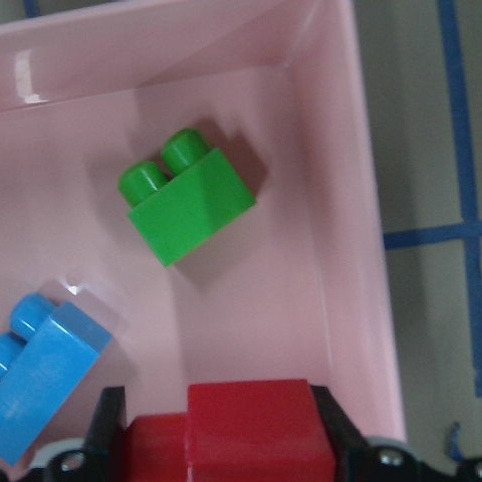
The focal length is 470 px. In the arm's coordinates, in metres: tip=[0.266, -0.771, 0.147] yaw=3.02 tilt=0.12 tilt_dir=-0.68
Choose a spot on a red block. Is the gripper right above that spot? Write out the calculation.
Red block: at (247, 428)
Going straight down, the gripper lands at: (214, 409)
Gap right in the image ≈ 0.010 m
Gap up in the image ≈ 0.008 m, ignoring height (the point only appears below the landing spot because of the viewpoint)
Image right, in the arm's axes = (cos(yaw), sin(yaw)) = (cos(3.02), sin(3.02)) = (-0.993, 0.121)
Image up, in the arm's axes = (-sin(yaw), cos(yaw)) = (-0.121, -0.993)
Move = gap right · image right + gap up · image up = 0.010 · (-0.993, 0.121) + 0.008 · (-0.121, -0.993) = (-0.011, -0.007) m
Goal = tip + move = (0.266, -0.771) + (-0.011, -0.007) = (0.255, -0.778) m
Length of the move = √((-0.011)² + (-0.007)²) = 0.013 m
Lined up (within 0.02 m)? 0.013 < 0.02, so yes
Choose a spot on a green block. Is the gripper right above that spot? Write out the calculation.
Green block: at (189, 206)
Going straight down, the gripper lands at: (214, 409)
Gap right in the image ≈ -0.016 m
Gap up in the image ≈ 0.073 m
Image right, in the arm's axes = (cos(yaw), sin(yaw)) = (cos(3.02), sin(3.02)) = (-0.993, 0.121)
Image up, in the arm's axes = (-sin(yaw), cos(yaw)) = (-0.121, -0.993)
Move = gap right · image right + gap up · image up = -0.016 · (-0.993, 0.121) + 0.073 · (-0.121, -0.993) = (0.007, -0.074) m
Goal = tip + move = (0.266, -0.771) + (0.007, -0.074) = (0.273, -0.845) m
Length of the move = √(0.007² + (-0.074)²) = 0.074 m
Lined up (within 0.02 m)? 0.074 ≥ 0.02, so no
